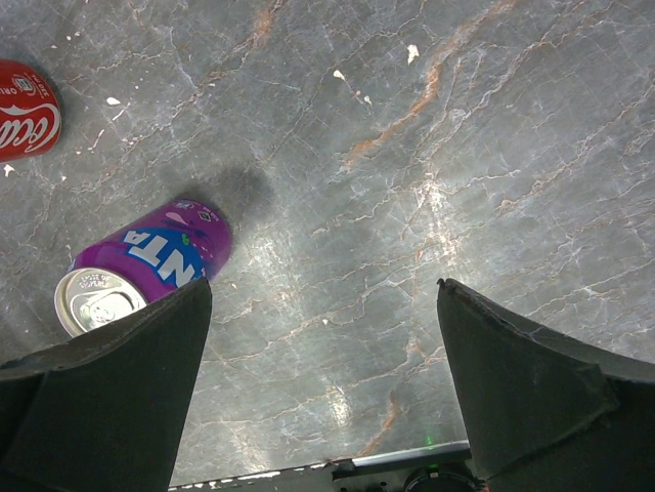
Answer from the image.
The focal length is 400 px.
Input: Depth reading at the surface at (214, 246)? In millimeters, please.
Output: Its depth is about 273 mm.
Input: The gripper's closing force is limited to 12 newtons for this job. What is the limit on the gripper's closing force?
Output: The closing force is limited to 12 newtons.
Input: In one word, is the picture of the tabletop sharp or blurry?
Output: Sharp
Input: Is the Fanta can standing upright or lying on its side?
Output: Lying on its side
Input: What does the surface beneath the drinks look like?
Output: It is a grey, marble-like surface with pale and rusty-brown veins.
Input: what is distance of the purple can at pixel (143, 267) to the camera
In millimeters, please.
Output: About 207 mm.
